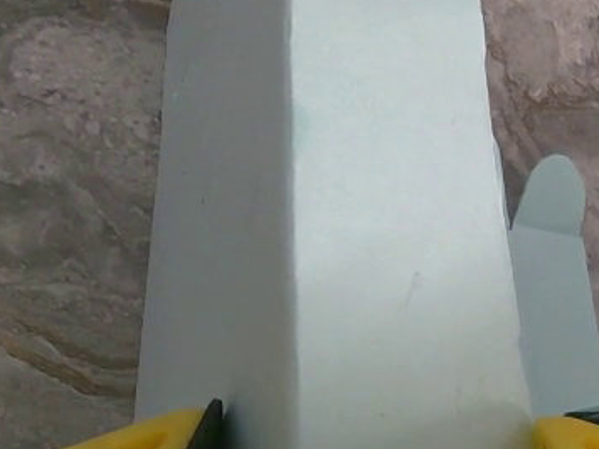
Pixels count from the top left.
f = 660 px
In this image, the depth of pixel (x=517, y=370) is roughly 0.087 m.
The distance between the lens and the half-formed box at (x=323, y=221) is 0.082 m.
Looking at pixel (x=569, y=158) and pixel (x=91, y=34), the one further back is pixel (x=569, y=158).
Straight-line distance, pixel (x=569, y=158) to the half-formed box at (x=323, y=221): 0.249 m.
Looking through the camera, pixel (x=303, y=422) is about 0.072 m away.
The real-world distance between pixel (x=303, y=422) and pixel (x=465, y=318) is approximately 0.027 m.
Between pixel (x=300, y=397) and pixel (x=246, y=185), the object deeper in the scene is pixel (x=246, y=185).
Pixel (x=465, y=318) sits 0.086 m from the camera.
